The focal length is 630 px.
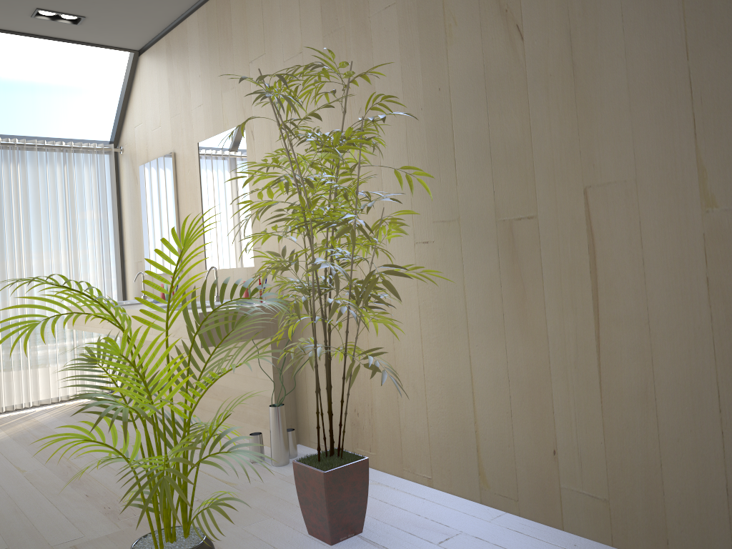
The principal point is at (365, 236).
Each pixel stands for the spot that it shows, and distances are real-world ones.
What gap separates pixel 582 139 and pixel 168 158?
11.0ft

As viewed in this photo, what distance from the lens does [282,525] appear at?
239cm

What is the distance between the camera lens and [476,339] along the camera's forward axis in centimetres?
246

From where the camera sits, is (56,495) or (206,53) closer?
(56,495)

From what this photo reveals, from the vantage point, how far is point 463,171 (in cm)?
248

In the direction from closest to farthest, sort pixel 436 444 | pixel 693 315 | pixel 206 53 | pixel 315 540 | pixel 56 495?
pixel 693 315, pixel 315 540, pixel 436 444, pixel 56 495, pixel 206 53

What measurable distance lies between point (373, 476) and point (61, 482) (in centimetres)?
154

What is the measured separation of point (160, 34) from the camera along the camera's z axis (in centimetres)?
469

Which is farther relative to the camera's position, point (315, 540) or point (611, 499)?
point (315, 540)

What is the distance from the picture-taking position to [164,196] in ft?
15.4

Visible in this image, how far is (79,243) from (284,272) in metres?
2.55

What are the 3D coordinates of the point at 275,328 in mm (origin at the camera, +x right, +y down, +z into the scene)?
(-487, 495, 3409)

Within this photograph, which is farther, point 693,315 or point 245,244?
point 245,244

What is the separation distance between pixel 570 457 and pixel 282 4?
2647 millimetres

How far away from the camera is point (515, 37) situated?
7.45ft

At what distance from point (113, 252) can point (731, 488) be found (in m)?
4.81

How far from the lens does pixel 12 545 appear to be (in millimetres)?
2393

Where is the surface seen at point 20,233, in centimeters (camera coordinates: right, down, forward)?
(-266, -2, 487)

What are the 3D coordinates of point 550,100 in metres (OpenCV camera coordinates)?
(0.63, -0.47, 2.17)

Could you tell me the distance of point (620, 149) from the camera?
6.50 ft

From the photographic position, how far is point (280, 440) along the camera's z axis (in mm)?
3095

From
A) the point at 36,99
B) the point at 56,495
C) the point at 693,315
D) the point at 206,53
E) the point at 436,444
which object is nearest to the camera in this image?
the point at 693,315

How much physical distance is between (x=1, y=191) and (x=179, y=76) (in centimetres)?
169
